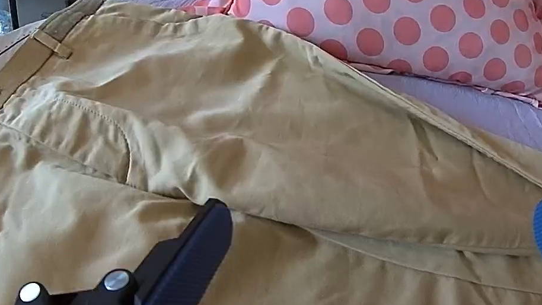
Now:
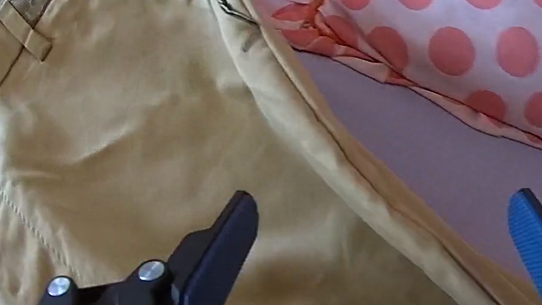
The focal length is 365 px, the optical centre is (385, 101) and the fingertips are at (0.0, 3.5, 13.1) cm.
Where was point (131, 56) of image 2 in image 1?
[124, 52]
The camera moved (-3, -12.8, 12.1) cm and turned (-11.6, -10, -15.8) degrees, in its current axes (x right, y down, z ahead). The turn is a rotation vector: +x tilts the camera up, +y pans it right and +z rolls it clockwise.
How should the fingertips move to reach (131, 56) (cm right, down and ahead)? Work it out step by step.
In image 1: (124, 52)
Lens distortion: too large to triangulate
Depth ≈ 14.7 cm
Right of the camera ≈ -12.5 cm
Down from the camera ≈ -2.2 cm
From the fingertips = (right, down, depth) - fingertips = (-12.5, -2.2, 14.7) - (0.0, 3.5, 13.1) = (-12.5, -5.7, 1.6) cm
Would the fingertips close on that exact spot? no
